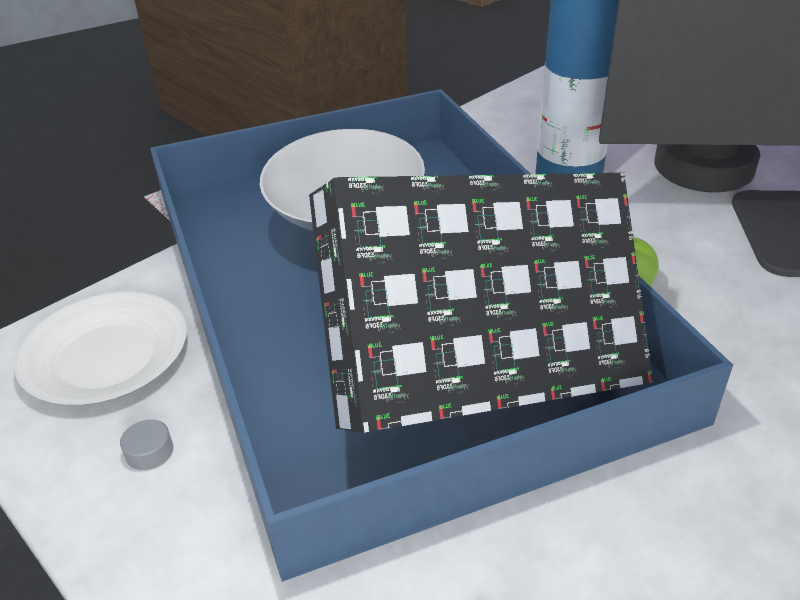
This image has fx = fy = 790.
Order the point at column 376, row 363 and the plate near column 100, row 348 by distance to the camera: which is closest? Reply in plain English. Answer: That would be the point at column 376, row 363.
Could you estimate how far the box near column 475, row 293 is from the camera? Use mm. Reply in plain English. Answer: 625mm, roughly.
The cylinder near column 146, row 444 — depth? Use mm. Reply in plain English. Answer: I'd say 681mm.
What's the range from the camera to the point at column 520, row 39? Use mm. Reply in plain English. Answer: Maybe 3115mm.
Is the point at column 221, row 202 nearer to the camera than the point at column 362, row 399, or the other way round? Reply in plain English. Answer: That would be the point at column 362, row 399.
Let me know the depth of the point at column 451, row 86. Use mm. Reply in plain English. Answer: Looks like 2795mm.
